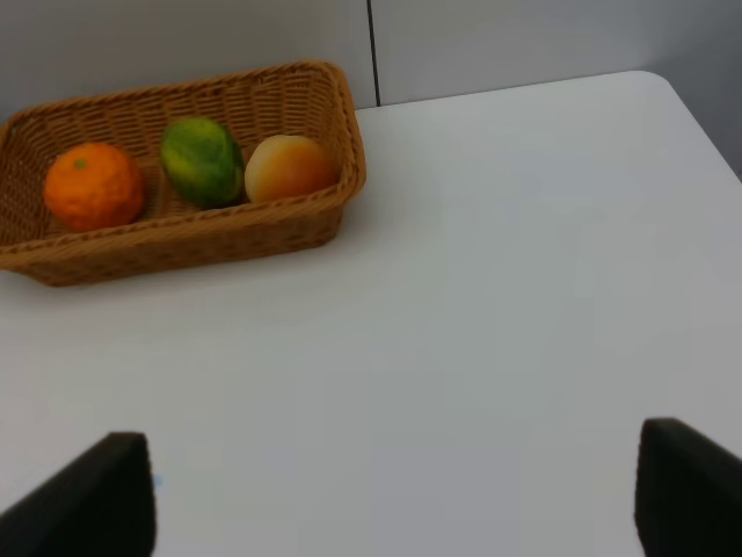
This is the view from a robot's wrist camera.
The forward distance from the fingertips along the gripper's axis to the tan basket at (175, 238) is 0.372 m.
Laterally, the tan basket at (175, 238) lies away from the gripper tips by 0.141 m to the left.
